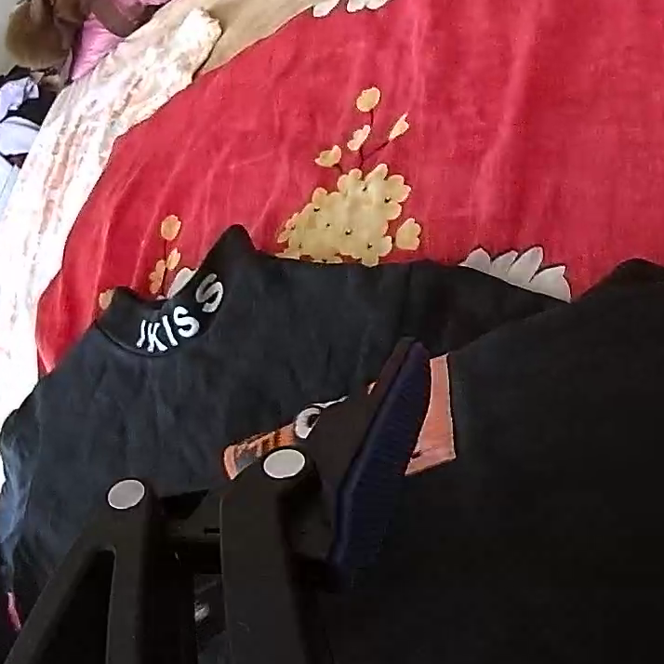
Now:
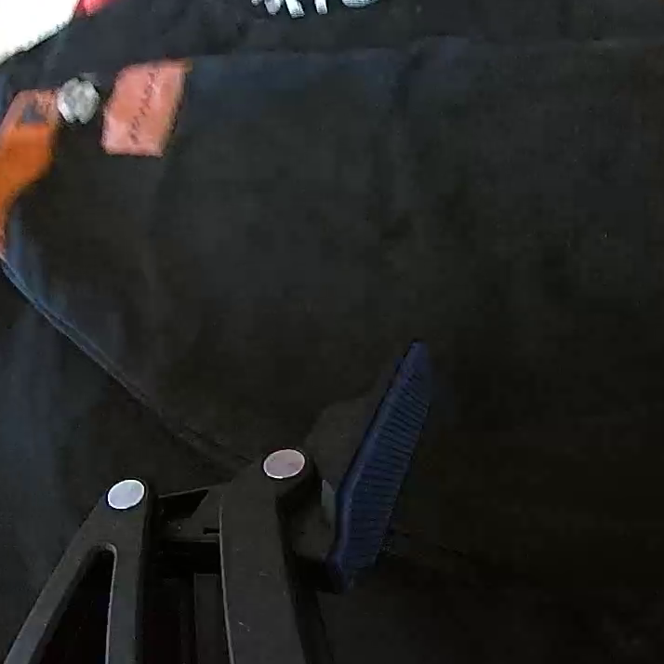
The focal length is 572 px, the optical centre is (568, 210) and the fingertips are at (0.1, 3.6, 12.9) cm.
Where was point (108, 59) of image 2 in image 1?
[74, 409]
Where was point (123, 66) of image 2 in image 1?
[85, 412]
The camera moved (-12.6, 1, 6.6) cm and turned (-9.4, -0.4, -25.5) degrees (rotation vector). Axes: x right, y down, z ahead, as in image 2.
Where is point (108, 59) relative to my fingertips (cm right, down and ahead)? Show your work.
In image 1: (74, 409)
Lens distortion: too large to triangulate
Depth by eye ≈ 20.2 cm
Right of the camera ≈ -22.3 cm
Down from the camera ≈ -7.3 cm
From the fingertips = (right, down, depth) - fingertips = (-22.3, -7.3, 20.2) - (0.1, 3.6, 12.9) = (-22.4, -10.9, 7.3) cm
Would the fingertips close on that exact spot? no
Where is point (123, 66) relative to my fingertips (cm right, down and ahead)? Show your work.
In image 1: (85, 412)
Lens distortion: too large to triangulate
Depth by eye ≈ 19.8 cm
Right of the camera ≈ -20.6 cm
Down from the camera ≈ -6.7 cm
From the fingertips = (right, down, depth) - fingertips = (-20.6, -6.7, 19.8) - (0.1, 3.6, 12.9) = (-20.7, -10.3, 6.9) cm
Would the fingertips close on that exact spot? no
